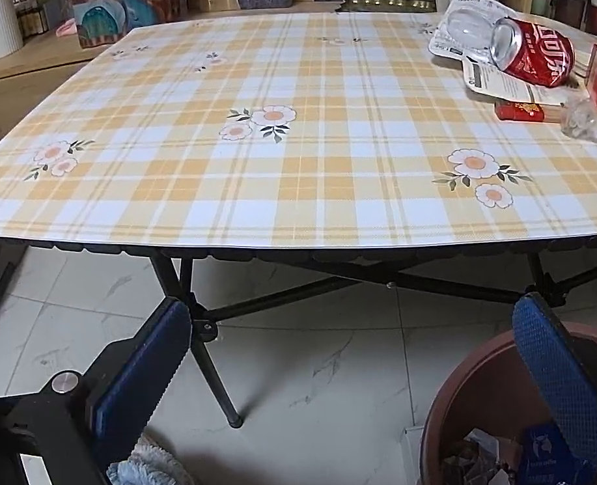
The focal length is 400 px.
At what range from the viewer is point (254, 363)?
71.6 cm

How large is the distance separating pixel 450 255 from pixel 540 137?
170 mm

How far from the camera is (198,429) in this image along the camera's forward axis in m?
0.624

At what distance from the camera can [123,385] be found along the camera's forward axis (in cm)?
7.6

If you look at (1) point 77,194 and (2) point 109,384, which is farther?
(1) point 77,194

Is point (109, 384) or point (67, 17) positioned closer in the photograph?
point (109, 384)

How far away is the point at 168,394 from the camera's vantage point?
0.671 m

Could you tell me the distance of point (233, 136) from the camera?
0.316m

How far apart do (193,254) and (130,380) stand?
158 mm

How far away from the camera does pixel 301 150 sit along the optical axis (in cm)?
29.6

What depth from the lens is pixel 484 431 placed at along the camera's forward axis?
16.34 inches

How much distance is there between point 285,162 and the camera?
28.5cm

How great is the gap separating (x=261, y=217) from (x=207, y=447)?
528mm

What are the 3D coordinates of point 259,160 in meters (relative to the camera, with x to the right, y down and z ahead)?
(-0.029, -0.059, 0.288)

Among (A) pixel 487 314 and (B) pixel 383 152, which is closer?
(B) pixel 383 152

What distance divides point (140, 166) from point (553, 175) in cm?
31.8

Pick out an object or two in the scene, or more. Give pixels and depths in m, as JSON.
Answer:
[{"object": "folding table", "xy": [287, 174], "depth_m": 0.275}]

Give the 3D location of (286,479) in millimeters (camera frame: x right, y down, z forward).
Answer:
(-31, 379, 559)
